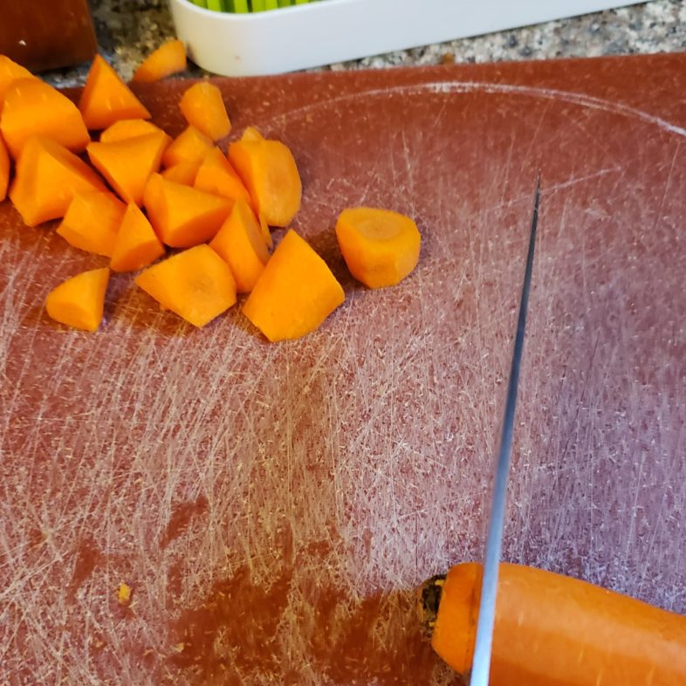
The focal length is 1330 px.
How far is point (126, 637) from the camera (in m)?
0.38
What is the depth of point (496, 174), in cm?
44.7
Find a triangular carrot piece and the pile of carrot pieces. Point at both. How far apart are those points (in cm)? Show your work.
Triangular carrot piece: at (49, 181), depth ~ 42.5 cm
Pile of carrot pieces: at (161, 197), depth ~ 42.3 cm
Gap in the image plane ~ 3.7 cm
Depth gap = 42.5 - 42.3 = 0.2 cm
Total distance = sqrt(gap in the image plane**2 + depth gap**2) = sqrt(3.7**2 + 0.2**2) = 3.7 cm
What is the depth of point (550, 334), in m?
0.42
